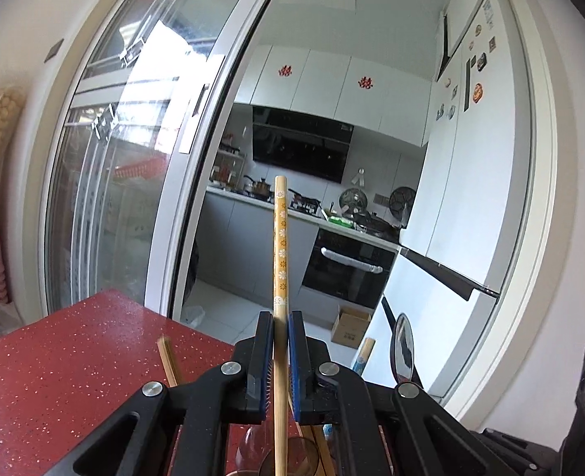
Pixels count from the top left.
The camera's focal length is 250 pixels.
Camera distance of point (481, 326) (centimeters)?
41.4 cm

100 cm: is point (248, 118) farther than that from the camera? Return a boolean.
True

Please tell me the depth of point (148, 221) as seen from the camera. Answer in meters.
0.514 m

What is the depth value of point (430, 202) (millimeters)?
948 mm

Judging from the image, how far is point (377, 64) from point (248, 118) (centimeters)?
133.0 cm

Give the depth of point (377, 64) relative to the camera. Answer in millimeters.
1701 mm

